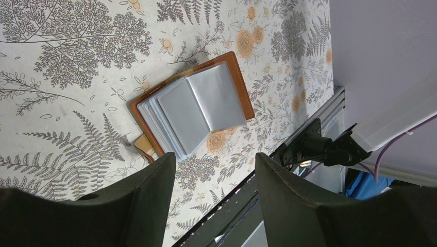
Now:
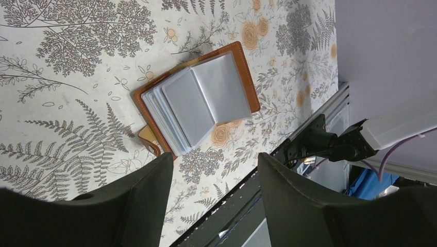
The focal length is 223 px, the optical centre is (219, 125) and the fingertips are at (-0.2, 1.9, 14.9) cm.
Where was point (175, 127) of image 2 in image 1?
[171, 135]
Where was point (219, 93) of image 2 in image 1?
[214, 101]
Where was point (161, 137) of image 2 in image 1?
[157, 146]
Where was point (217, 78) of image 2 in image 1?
[212, 87]
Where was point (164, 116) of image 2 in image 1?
[160, 125]
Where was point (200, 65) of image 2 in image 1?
[195, 74]
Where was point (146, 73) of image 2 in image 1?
[141, 84]
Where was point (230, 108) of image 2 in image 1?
[225, 116]
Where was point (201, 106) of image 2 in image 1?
[196, 115]
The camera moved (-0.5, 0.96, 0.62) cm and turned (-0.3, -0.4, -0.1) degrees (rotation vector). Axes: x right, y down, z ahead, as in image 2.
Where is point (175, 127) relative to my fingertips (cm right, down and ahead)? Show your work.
In image 1: (171, 135)
Lens distortion: small
Without the rotation = (171, 135) rotated by (0.3, 0.4, 0.1) degrees = (173, 134)
Shift in y = 134 - 127 = 7 px, too small to triangulate
Depth ≈ 27.0 cm
Right of the camera ≈ -5.4 cm
Down from the camera ≈ 0.1 cm
Offset = (right, down, depth) - fingertips = (-5.4, 0.1, 27.0) - (-0.2, 1.9, 14.9) = (-5.2, -1.8, 12.1) cm
Would closing now pinch that exact spot? no
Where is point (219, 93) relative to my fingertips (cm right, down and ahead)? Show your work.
In image 1: (214, 101)
Lens distortion: small
Without the rotation = (214, 101) rotated by (0.3, 0.4, 0.1) degrees = (216, 100)
Shift in y = 100 - 93 = 7 px, too small to triangulate
Depth ≈ 30.7 cm
Right of the camera = (x - centre x) · depth / focal length = (219 - 219) · 30.7 / 223 = 0.0 cm
Down from the camera = (y - centre y) · depth / focal length = (93 - 125) · 30.7 / 223 = -4.4 cm
Offset = (right, down, depth) - fingertips = (0.0, -4.4, 30.7) - (-0.2, 1.9, 14.9) = (0.2, -6.3, 15.8) cm
Would closing now pinch that exact spot? no
